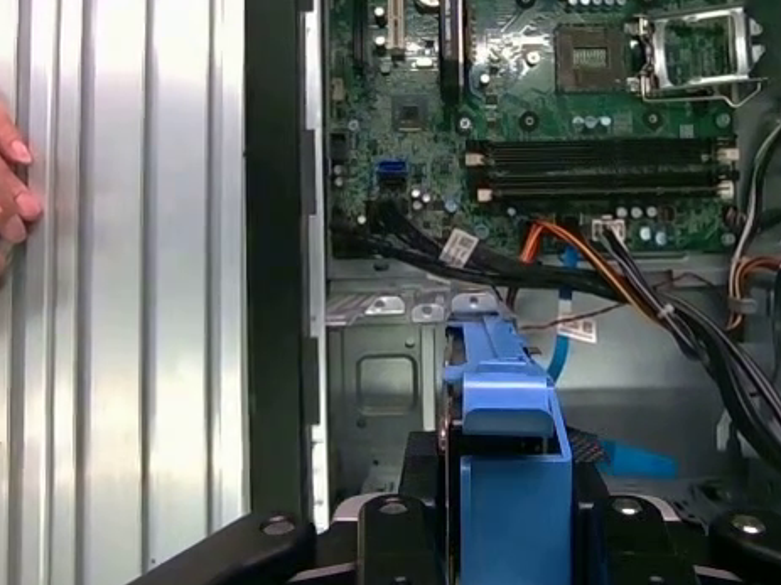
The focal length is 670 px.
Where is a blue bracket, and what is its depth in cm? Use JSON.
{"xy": [513, 494], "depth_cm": 12.5}
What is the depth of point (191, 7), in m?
0.43
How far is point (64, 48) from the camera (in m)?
0.42
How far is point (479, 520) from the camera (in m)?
0.12
